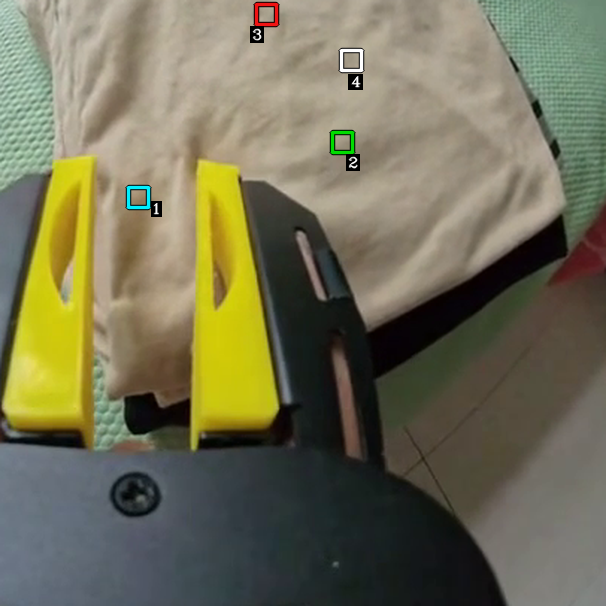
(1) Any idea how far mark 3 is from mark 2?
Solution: 0.086 m
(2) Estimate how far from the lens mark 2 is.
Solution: 0.203 m
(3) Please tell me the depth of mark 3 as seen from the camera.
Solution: 0.196 m
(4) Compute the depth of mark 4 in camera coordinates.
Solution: 0.206 m
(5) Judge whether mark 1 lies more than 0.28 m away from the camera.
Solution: no
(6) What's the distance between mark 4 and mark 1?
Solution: 0.137 m
